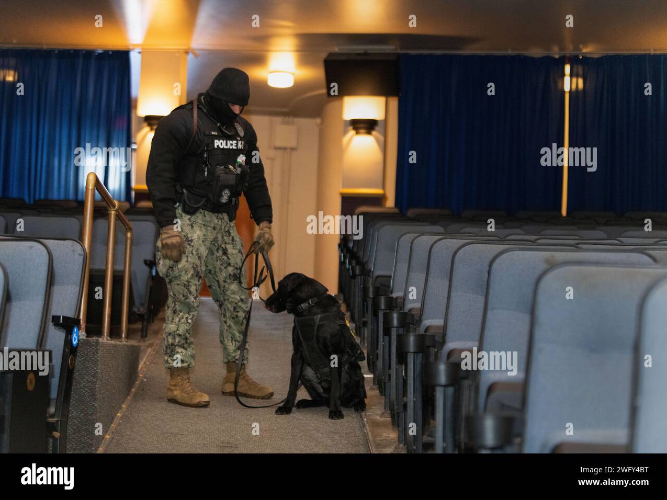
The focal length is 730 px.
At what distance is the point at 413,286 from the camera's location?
312cm

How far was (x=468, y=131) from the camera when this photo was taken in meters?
8.82

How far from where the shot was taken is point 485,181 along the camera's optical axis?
8.82 meters

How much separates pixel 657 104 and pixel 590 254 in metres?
7.74

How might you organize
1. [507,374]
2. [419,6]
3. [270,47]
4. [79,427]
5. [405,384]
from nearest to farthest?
[507,374] < [79,427] < [405,384] < [419,6] < [270,47]

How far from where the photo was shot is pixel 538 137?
8.78m

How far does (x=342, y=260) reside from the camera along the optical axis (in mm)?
6750

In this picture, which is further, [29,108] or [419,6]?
[29,108]

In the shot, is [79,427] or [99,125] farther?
[99,125]

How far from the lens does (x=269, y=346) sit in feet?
15.7

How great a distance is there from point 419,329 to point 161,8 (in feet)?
18.2

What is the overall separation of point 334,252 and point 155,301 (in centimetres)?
437

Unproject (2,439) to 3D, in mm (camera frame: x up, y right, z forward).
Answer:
(-419, -733, 1618)

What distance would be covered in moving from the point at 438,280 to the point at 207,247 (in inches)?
46.3

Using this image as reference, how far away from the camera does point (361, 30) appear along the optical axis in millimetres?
7785

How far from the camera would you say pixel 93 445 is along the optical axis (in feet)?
8.14

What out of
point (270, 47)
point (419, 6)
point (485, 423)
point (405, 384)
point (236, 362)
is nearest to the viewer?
point (485, 423)

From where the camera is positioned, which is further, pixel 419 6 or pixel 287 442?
pixel 419 6

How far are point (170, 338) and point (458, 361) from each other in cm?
175

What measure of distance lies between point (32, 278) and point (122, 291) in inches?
101

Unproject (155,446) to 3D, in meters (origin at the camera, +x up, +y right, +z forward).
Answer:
(-0.71, -0.64, 2.64)

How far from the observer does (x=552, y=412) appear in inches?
54.5

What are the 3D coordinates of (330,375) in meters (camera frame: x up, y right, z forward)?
(-0.55, -0.01, 3.17)
